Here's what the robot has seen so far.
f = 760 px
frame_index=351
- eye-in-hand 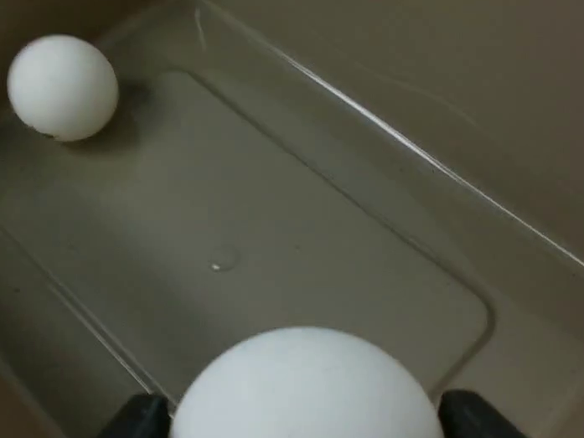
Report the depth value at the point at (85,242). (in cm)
About 28.2 cm from the camera.

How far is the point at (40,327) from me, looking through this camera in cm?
26.5 cm, roughly.

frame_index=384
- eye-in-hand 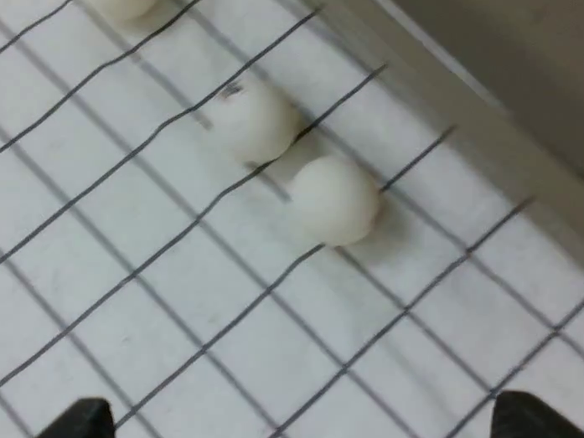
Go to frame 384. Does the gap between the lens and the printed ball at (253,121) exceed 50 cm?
no

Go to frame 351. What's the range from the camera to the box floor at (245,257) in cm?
Looks like 27.4 cm.

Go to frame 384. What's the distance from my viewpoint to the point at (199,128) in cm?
Looks like 37.3 cm.

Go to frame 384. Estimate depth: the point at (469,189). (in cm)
Estimated at 35.3 cm.

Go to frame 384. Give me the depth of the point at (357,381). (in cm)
Looks like 31.8 cm.

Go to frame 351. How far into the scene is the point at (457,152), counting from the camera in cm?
28.5 cm.

